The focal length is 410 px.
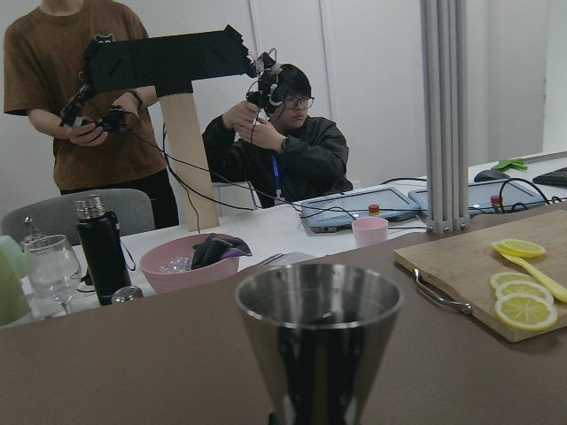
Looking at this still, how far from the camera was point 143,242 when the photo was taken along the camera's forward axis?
1192 mm

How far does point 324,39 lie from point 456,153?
211.9 cm

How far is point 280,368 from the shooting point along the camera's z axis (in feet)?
0.377

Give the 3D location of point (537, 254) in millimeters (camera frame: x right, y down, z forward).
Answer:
(339, 53, 550)

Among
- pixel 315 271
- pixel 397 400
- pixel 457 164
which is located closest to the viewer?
pixel 315 271

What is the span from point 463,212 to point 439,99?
198 millimetres

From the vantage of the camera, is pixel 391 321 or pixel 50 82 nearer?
pixel 391 321

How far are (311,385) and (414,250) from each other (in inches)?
21.59

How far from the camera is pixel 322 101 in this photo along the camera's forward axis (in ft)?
8.670

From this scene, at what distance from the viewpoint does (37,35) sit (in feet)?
4.383

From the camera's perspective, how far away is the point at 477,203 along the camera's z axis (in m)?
1.060

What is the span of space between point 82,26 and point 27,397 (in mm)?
1287

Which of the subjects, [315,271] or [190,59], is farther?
[190,59]

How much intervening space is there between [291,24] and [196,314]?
2.292 meters

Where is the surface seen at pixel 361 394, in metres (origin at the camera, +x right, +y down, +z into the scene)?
(0.023, 0.053, 0.121)

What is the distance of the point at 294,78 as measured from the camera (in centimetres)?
153.4

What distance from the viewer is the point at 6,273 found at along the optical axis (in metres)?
0.640

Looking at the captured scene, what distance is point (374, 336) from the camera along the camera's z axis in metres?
0.109

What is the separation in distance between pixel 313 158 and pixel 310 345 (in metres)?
1.335

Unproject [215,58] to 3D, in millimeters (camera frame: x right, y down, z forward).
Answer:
(-187, -427, 1126)

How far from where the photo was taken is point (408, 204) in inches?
43.47

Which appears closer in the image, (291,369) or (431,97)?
(291,369)

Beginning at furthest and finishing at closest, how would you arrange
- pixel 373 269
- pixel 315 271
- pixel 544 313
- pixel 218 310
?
1. pixel 373 269
2. pixel 218 310
3. pixel 544 313
4. pixel 315 271
